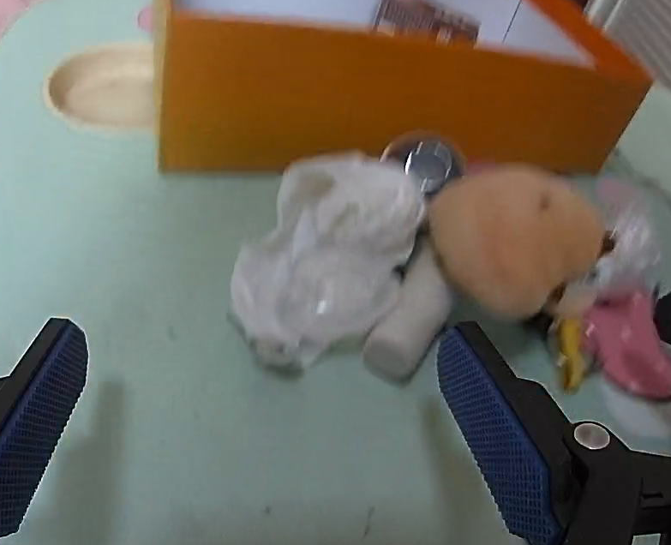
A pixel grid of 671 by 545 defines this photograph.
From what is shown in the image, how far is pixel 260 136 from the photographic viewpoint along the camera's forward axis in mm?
185

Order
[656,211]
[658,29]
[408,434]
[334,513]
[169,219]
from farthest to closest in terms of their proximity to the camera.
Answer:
[658,29] → [656,211] → [169,219] → [408,434] → [334,513]

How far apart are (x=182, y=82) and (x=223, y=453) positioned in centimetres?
11.4

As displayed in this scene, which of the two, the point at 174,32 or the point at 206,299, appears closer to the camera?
the point at 174,32

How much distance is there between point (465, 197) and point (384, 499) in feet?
0.30

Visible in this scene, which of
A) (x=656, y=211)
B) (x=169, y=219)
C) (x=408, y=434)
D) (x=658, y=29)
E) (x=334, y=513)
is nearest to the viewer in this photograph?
(x=334, y=513)

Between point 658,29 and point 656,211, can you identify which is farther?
point 658,29

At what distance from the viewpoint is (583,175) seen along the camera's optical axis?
27.4 cm

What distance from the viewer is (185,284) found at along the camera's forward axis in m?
0.17

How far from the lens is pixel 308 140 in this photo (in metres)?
0.19

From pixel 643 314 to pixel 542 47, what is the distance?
181mm

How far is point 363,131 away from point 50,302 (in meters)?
0.13

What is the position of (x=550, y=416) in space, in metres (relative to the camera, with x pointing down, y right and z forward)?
(0.026, 0.038, 0.086)

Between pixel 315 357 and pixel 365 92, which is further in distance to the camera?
pixel 365 92

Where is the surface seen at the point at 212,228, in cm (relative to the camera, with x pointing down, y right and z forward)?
(-1.5, -4.3, 18.3)

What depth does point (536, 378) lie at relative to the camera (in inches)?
6.95

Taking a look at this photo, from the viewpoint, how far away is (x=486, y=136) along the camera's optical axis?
21.8 cm

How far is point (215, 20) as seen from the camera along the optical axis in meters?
0.14

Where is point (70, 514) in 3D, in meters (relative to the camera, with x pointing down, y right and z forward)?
(0.064, -0.063, 0.111)

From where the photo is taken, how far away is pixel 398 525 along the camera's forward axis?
135mm

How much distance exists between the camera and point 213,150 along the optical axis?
0.607 ft

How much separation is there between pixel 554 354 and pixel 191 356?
128mm

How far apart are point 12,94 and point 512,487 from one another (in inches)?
9.49
